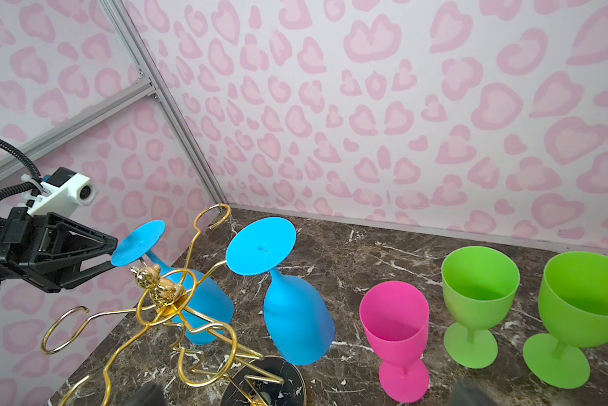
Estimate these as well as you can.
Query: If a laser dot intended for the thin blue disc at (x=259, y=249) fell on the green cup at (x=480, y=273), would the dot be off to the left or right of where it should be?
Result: right
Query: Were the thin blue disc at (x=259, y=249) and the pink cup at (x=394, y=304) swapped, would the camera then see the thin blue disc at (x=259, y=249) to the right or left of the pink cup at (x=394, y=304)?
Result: right
